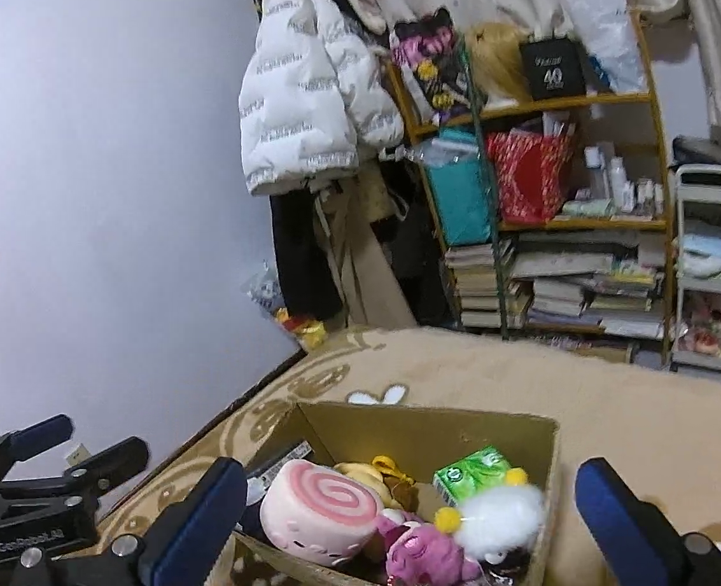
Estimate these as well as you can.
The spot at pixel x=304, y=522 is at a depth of twenty-one centimetres.
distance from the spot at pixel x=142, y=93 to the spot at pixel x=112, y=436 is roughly one hundred fifteen centimetres
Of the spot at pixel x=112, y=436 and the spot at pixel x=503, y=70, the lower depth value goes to the spot at pixel x=503, y=70.
